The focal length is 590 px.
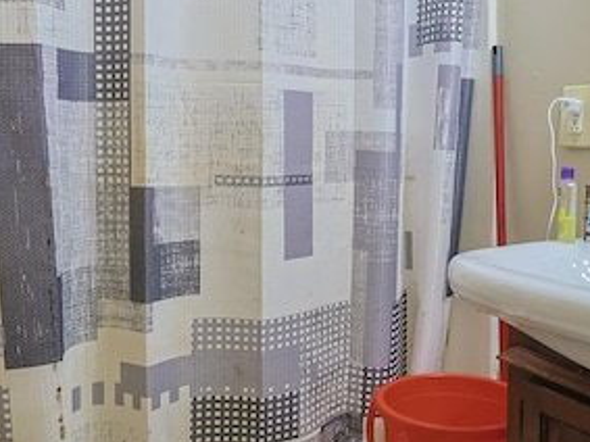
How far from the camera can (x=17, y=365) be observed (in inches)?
41.7

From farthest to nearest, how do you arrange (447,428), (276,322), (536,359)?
(276,322)
(447,428)
(536,359)

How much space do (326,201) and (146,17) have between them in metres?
0.50

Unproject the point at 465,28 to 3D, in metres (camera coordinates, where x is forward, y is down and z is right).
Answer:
(1.35, -0.46, 0.41)

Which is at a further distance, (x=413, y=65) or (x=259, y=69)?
(x=413, y=65)

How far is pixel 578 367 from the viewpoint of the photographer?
0.76 metres

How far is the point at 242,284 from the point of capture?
122cm

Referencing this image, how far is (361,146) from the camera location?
4.33 ft

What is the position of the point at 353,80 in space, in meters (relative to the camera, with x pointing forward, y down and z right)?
(1.29, -0.31, 0.13)

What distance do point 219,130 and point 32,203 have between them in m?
0.35

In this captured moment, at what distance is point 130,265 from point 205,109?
1.08 feet

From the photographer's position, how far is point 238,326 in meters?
1.22

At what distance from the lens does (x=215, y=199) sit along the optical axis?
1201mm

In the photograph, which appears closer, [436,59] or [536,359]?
[536,359]

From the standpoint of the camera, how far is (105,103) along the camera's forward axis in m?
1.14

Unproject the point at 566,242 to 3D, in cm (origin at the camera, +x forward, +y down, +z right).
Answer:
(103, 4, 49)

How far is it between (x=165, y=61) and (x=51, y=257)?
1.33 feet

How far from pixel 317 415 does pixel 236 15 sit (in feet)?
2.81

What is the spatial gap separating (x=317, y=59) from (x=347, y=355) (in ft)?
2.17

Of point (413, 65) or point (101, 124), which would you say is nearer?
point (101, 124)

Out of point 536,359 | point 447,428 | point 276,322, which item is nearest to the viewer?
point 536,359

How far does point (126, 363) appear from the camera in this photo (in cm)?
117

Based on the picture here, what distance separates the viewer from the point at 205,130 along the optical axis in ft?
3.89
